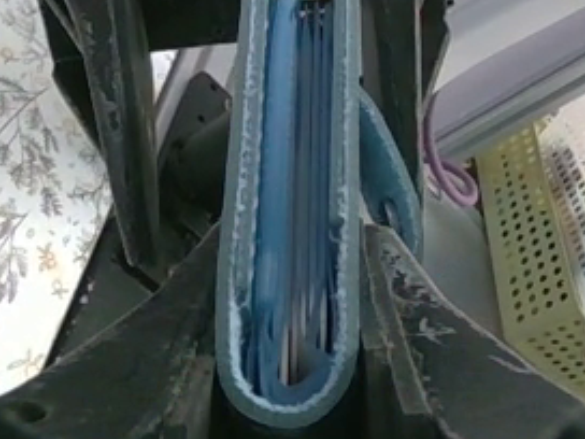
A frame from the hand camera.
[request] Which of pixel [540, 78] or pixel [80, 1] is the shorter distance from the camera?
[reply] pixel [80, 1]
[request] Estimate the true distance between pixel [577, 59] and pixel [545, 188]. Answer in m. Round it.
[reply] about 0.15 m
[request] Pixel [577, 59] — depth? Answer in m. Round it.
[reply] about 0.82 m
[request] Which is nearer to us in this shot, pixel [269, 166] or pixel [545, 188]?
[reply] pixel [269, 166]
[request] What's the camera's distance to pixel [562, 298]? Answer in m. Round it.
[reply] about 0.82 m
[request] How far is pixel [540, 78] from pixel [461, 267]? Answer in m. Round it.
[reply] about 0.19 m
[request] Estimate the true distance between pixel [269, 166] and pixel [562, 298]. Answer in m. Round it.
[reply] about 0.76 m
